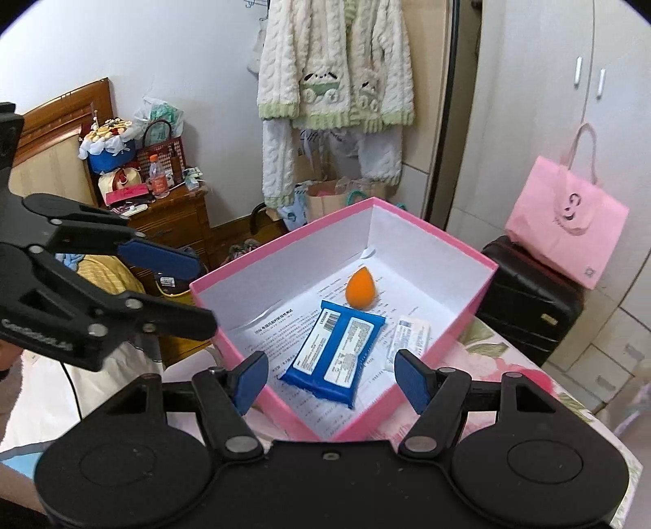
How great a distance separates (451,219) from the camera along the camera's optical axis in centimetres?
104.0

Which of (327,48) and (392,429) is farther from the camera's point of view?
(327,48)

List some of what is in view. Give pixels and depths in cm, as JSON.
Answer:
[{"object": "black suitcase", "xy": [524, 300], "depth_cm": 71.3}, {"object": "hanging fluffy garment", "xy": [337, 73], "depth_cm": 77.0}, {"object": "cluttered wooden nightstand", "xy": [171, 220], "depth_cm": 103.7}]

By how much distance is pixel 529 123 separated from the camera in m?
0.646

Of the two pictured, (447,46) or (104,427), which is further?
(447,46)

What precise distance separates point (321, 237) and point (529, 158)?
76.1 centimetres

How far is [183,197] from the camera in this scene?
1.016 m

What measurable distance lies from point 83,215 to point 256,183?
5.053 feet

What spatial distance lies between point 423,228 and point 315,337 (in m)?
0.200

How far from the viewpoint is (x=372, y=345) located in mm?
372

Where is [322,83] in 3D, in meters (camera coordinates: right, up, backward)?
(-0.021, 0.632, -0.778)

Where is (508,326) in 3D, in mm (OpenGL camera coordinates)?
(530, -113, -782)

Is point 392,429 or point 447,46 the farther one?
point 447,46

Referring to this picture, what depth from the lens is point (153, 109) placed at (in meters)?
0.943

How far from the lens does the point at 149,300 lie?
0.123 m

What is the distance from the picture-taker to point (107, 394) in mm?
531

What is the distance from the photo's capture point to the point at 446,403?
76 millimetres

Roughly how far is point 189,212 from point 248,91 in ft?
2.295
